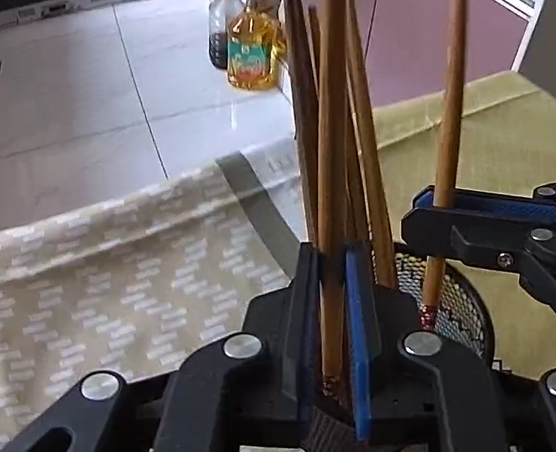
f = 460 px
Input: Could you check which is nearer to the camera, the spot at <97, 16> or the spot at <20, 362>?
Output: The spot at <20, 362>.
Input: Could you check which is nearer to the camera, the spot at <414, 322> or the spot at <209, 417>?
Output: The spot at <209, 417>.
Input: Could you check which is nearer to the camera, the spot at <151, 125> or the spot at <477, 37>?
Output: The spot at <477, 37>.
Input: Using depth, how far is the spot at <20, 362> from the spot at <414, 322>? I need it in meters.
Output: Roughly 0.251 m.
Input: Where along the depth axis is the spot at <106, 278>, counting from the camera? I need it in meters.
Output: Roughly 0.294 m.
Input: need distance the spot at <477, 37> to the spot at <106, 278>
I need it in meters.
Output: Roughly 0.744 m.
